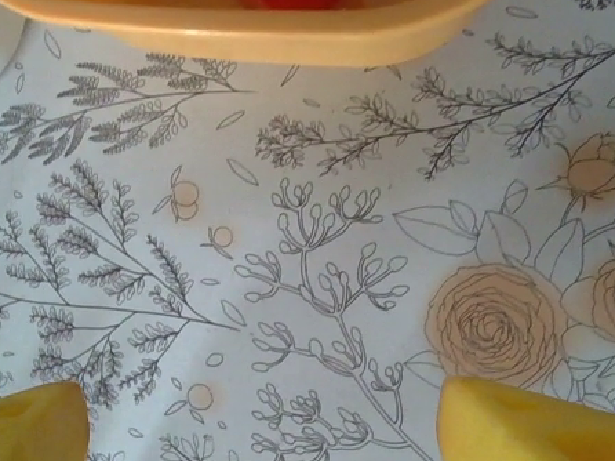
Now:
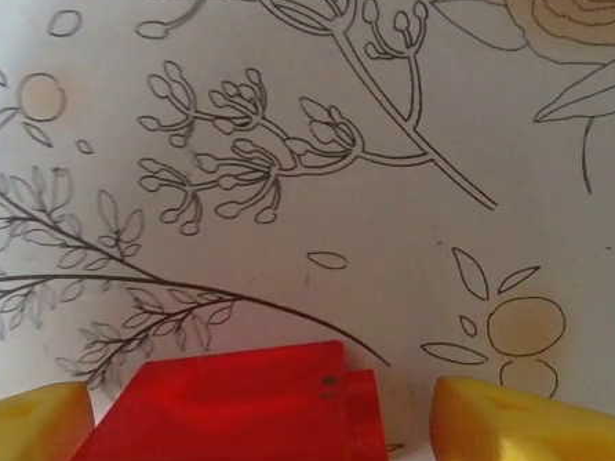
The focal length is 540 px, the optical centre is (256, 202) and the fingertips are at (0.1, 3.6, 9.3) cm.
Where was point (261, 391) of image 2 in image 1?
out of view
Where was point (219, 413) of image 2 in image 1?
out of view
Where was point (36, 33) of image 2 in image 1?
[200, 363]
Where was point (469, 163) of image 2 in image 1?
[430, 449]
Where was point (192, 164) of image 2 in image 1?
[280, 439]
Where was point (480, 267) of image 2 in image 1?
out of view
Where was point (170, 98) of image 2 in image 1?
[269, 402]
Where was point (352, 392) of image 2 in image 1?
out of view
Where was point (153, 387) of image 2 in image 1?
out of view
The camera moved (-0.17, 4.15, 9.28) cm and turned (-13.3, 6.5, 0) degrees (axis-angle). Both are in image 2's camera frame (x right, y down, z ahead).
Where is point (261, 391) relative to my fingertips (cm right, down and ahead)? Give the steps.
Match in image 1: out of view, so can't triangulate
Depth ≈ 8.4 cm
Right of the camera = (x − centre x) × depth / focal length = (261 − 256) × 8.4 / 540 = 0.1 cm
Down from the camera = (y − centre y) × depth / focal length = (391 − 202) × 8.4 / 540 = 2.9 cm
Offset = (right, down, depth) − fingertips = (0.1, 2.9, 8.4) − (0.1, 3.6, 9.3) = (0.0, -0.7, -0.9) cm
Would the fingertips close on that exact spot? yes
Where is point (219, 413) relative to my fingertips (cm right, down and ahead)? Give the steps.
Match in image 1: out of view, so can't triangulate
Depth ≈ 7.9 cm
Right of the camera = (x − centre x) × depth / focal length = (219 − 256) × 7.9 / 540 = -0.5 cm
Down from the camera = (y − centre y) × depth / focal length = (413 − 202) × 7.9 / 540 = 3.1 cm
Offset = (right, down, depth) − fingertips = (-0.5, 3.1, 7.9) − (0.1, 3.6, 9.3) = (-0.6, -0.5, -1.4) cm
Would the fingertips close on that exact spot? maybe
